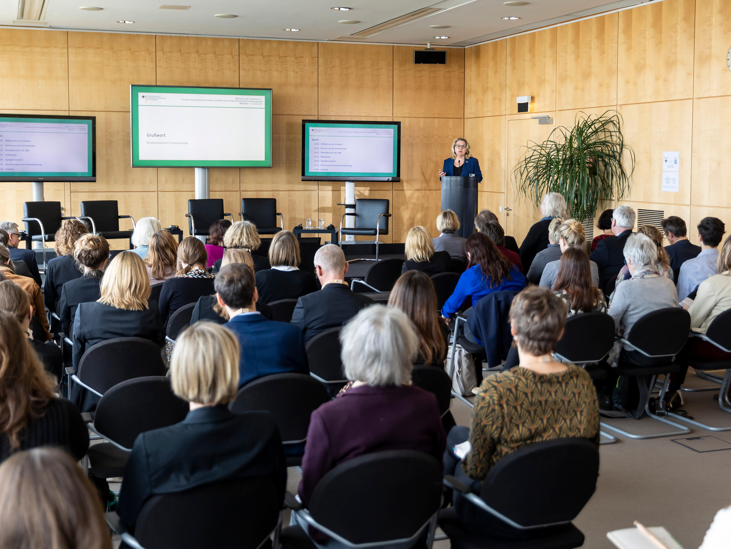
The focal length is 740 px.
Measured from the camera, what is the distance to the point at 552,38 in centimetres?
1024

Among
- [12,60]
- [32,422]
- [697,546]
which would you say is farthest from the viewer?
[12,60]

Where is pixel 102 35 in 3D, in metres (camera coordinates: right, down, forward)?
(-3.83, -3.48, 10.79)

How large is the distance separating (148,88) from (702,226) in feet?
26.5

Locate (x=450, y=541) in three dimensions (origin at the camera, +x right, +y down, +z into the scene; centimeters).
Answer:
(31, 98, 269)

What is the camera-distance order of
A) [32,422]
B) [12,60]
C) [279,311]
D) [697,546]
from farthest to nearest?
1. [12,60]
2. [279,311]
3. [697,546]
4. [32,422]

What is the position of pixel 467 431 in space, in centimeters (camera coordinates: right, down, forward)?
(40, 61, 284)

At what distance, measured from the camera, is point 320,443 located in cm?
218

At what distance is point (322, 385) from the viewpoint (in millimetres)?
2929

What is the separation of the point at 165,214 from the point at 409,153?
163 inches

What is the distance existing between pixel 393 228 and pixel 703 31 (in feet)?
19.5

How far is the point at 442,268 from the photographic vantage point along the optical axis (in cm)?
608

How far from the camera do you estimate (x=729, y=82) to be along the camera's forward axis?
7478 mm

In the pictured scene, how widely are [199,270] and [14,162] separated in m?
6.81

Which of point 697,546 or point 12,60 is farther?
point 12,60

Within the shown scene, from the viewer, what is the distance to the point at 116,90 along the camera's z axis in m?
11.0

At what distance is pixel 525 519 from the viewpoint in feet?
7.26

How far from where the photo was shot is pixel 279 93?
1171cm

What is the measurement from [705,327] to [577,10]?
227 inches

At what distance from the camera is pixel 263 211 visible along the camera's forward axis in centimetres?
1095

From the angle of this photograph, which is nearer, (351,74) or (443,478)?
(443,478)

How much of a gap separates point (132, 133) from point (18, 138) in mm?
1496

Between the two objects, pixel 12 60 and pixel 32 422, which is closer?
pixel 32 422
